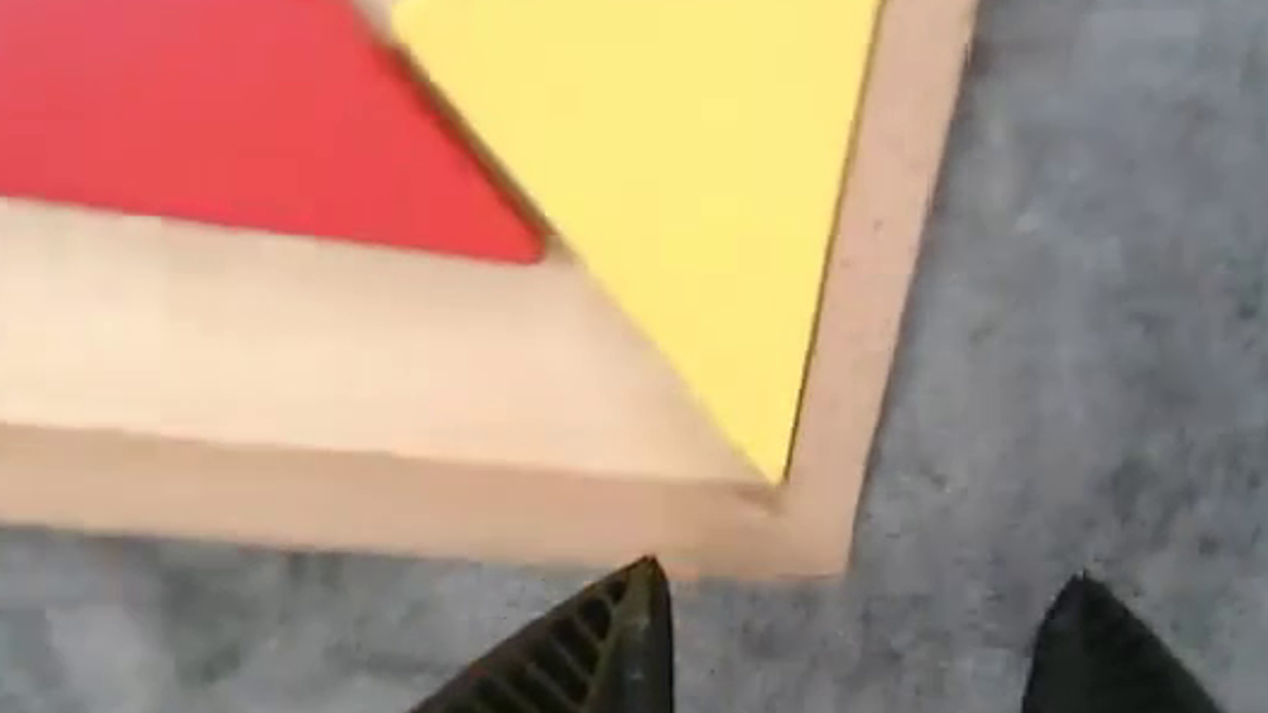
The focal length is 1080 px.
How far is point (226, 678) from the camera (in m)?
0.152
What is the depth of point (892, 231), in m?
0.137
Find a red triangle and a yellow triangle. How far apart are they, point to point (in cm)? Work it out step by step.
Red triangle: at (188, 68), depth ~ 11.4 cm
Yellow triangle: at (692, 92), depth ~ 12.3 cm
Offset in the image plane ~ 5.2 cm
Depth offset = 12.3 - 11.4 = 0.9 cm
Distance = sqrt(offset in the image plane**2 + depth offset**2) = sqrt(5.2**2 + 0.9**2) = 5.3 cm
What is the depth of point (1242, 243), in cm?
14.8
